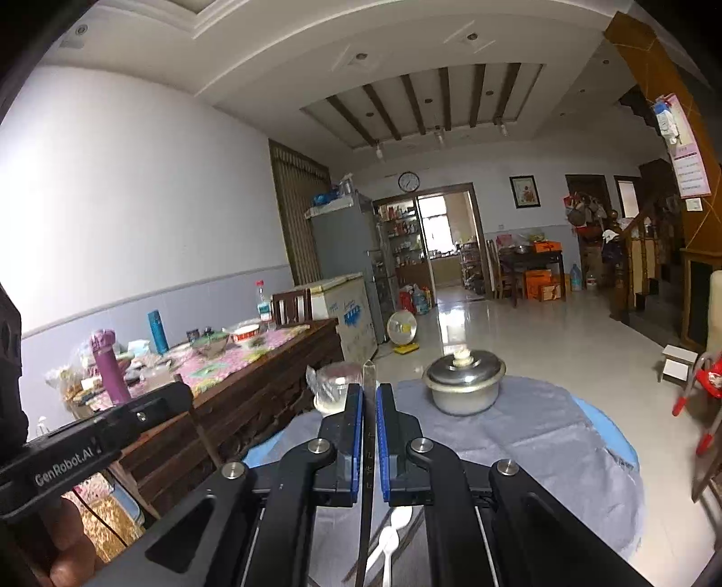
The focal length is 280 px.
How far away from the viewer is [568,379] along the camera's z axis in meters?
1.584

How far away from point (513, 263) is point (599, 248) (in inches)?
70.83

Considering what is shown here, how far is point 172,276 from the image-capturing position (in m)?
1.406

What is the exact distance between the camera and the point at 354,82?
1.891 metres

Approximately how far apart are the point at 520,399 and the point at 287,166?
328.8 centimetres

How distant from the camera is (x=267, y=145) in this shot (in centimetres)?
248.4

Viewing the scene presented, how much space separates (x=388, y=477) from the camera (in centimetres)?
7.0

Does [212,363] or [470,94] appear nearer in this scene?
[212,363]

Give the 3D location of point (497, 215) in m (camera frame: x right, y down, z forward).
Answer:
(2.281, -1.779, 4.178)

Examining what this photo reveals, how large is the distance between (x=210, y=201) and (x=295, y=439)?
1.899m

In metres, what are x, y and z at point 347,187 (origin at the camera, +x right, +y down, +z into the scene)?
(-0.219, -1.561, 3.036)

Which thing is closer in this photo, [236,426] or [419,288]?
[236,426]

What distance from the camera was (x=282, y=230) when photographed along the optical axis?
2.685 metres

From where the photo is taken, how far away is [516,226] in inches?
162.04

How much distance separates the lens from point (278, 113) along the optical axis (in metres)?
2.148

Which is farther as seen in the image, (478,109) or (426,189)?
(426,189)

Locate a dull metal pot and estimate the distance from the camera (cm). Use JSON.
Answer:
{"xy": [465, 384], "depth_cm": 61.2}

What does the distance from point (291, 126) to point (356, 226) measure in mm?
1457
